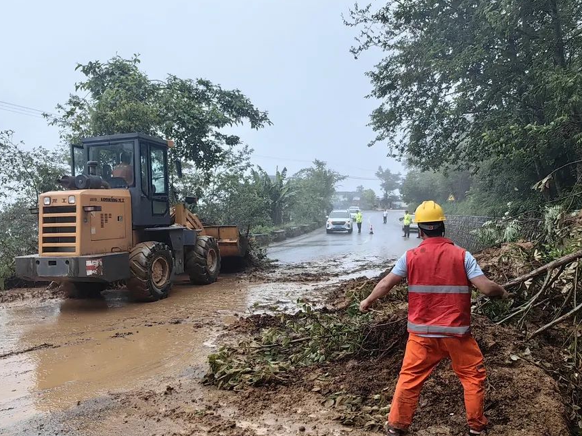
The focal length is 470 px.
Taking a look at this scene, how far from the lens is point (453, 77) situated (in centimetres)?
1440

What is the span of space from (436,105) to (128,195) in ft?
38.2

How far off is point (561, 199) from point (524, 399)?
9355 mm

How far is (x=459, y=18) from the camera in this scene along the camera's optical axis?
49.8 ft

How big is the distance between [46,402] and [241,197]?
58.5 feet

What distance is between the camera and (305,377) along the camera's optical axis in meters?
4.32

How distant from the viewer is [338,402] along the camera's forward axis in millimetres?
3752

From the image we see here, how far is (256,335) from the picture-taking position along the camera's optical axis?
5.79 meters

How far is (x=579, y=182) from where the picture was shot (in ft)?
33.5

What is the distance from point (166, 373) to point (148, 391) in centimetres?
52

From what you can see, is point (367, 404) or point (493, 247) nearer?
point (367, 404)

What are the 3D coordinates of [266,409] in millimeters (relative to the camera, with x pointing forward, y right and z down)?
(3744, -194, 1538)

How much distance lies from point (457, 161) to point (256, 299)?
11121mm

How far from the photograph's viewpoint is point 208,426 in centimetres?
348

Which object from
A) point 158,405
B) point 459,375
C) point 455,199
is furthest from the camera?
point 455,199

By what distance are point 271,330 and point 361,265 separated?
849cm

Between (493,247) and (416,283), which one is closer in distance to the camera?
(416,283)

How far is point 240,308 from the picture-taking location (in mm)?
7798

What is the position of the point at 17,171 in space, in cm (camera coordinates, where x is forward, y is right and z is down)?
(1378, -809, -138)

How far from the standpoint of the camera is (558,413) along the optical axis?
10.7 ft

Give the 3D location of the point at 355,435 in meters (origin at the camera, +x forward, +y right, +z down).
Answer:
(3.27, 0.45, 1.51)

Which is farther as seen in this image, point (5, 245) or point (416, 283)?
point (5, 245)

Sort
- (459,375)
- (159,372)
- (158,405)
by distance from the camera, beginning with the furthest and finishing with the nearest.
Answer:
(159,372) → (158,405) → (459,375)
